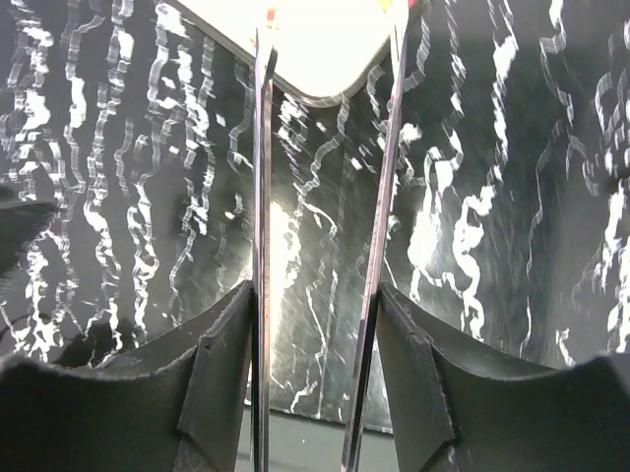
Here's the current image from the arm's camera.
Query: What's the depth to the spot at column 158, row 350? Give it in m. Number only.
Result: 0.081
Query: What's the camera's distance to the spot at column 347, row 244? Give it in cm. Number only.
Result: 37.1
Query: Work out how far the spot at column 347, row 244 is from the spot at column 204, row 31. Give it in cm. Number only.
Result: 25.5
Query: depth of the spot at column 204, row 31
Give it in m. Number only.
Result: 0.380
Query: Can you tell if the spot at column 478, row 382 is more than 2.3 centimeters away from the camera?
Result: yes
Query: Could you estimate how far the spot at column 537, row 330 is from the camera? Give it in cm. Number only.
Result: 34.5
